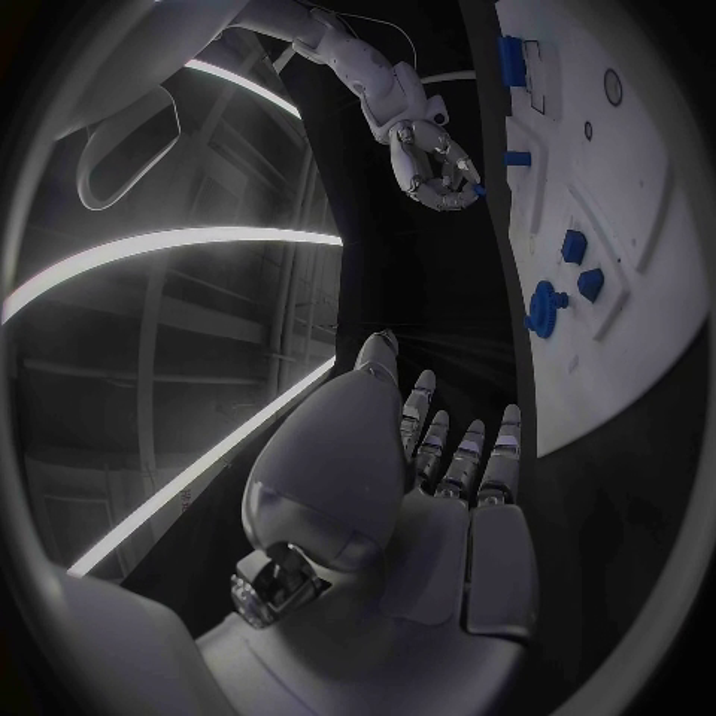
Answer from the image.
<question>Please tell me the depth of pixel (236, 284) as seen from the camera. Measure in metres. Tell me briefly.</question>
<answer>Maybe 2.00 m.</answer>
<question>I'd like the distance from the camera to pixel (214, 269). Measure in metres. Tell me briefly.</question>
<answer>It's 1.74 m away.</answer>
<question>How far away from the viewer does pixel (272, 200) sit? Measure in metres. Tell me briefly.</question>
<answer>I'd say 2.23 m.</answer>
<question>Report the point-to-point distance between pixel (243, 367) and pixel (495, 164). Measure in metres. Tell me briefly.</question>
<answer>Looks like 2.60 m.</answer>
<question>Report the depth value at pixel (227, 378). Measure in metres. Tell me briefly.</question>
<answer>Around 2.03 m.</answer>
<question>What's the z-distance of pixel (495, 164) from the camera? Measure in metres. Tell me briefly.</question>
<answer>About 0.35 m from the camera.</answer>
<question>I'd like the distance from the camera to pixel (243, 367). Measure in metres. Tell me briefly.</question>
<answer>It's roughly 2.20 m from the lens.</answer>
